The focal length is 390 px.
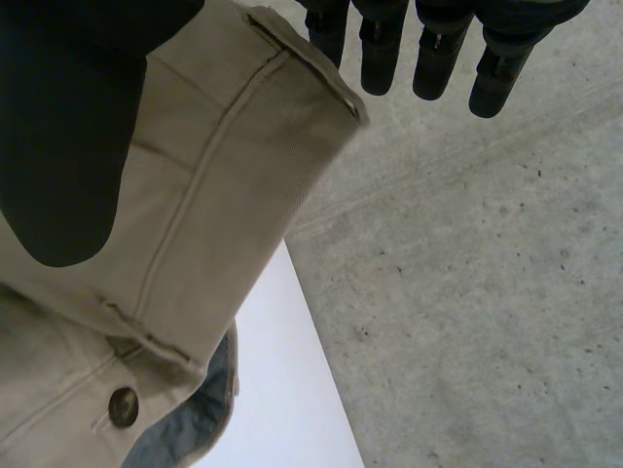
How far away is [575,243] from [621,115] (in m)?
0.208

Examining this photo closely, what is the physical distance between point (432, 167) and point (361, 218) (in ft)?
0.481

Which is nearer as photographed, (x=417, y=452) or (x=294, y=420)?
(x=294, y=420)

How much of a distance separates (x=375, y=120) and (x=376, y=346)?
1.279 feet

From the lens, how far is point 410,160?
25.82 inches

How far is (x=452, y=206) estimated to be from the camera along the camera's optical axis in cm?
62.5

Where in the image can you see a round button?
(122, 405)

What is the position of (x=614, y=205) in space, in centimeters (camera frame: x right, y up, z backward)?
(45.2, 3.8, -56.0)

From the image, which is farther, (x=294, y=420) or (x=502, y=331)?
(x=502, y=331)

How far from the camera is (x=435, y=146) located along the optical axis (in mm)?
648

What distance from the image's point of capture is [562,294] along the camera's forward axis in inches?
22.06

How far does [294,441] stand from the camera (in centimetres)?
39.4

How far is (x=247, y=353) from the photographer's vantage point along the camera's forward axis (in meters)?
0.381

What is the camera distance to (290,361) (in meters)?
0.483

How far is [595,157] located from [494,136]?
147 millimetres

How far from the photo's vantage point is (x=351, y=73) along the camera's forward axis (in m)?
0.710

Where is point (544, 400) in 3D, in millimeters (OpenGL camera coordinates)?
(340, -243, -545)
